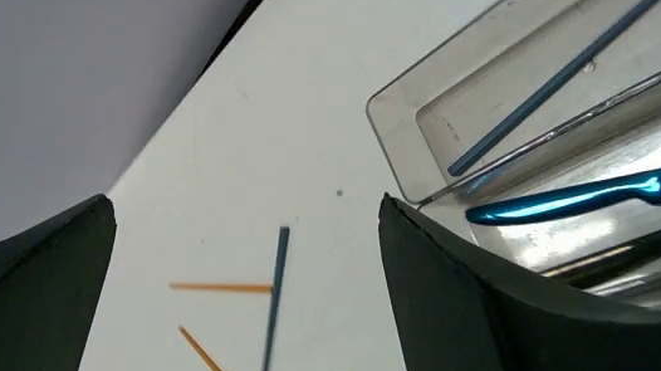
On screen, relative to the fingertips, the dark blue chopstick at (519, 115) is higher.
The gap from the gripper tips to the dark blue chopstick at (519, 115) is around 235 mm.
